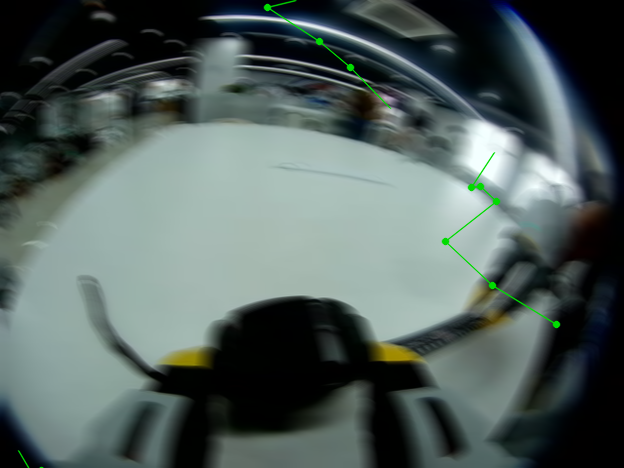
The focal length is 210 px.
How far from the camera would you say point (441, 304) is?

Point (441, 304) sits about 21.7 cm away.

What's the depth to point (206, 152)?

It's 44.9 cm away.

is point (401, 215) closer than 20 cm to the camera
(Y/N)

N.

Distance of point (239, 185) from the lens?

I'd say 33.7 cm.

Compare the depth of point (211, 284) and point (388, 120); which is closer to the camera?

Point (211, 284), I think.

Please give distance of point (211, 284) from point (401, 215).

~35.7 cm

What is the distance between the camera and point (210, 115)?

Maybe 91.8 cm.

